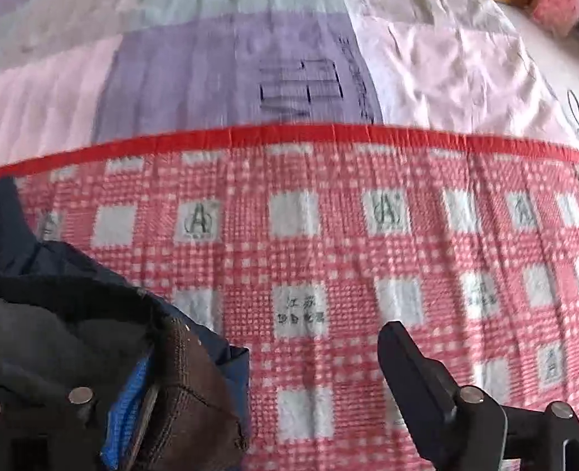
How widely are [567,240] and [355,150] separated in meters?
0.256

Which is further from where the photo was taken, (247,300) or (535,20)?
(535,20)

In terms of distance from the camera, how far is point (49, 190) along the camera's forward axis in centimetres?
29.4

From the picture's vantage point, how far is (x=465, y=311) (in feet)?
0.836

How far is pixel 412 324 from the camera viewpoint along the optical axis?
251 millimetres

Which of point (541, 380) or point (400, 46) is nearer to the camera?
point (541, 380)

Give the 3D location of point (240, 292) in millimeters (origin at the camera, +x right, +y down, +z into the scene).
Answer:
(-38, 44, 259)

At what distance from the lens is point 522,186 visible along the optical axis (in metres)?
0.302

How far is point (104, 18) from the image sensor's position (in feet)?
1.328

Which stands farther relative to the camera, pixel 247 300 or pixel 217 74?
pixel 217 74

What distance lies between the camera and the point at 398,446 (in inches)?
8.38

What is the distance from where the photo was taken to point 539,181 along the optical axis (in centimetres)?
30.5

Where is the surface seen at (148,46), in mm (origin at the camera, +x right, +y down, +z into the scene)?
(-183, -247, 368)

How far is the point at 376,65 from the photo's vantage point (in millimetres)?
353

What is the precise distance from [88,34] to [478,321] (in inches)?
24.49

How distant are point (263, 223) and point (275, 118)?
11.1 cm

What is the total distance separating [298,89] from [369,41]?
135 millimetres

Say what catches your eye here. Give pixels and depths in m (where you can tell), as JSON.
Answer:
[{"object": "brown cuff", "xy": [188, 411]}, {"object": "blanket", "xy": [399, 304], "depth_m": 0.257}]
